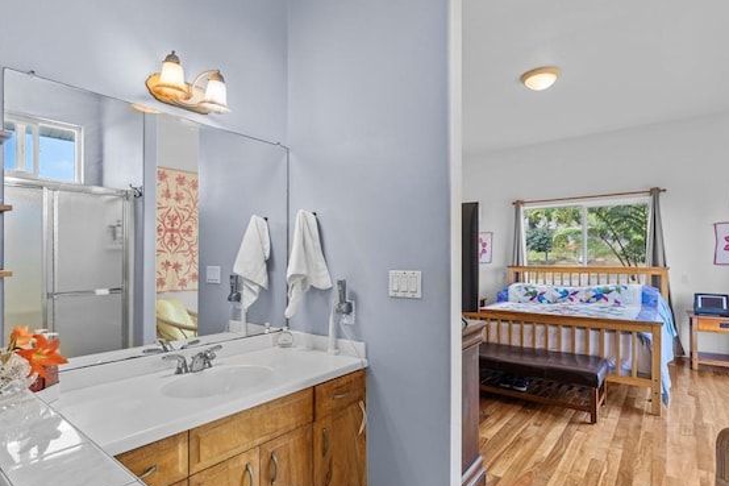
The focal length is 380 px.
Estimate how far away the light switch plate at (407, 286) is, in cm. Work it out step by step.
Edge pixels: (388, 284), (422, 284)
True span ≈ 15.0 cm
Apparent span = 422 - 388 = 34 px
Depth = focal length · true span / apparent span = 380 · 15.0 / 34 = 167.6 cm
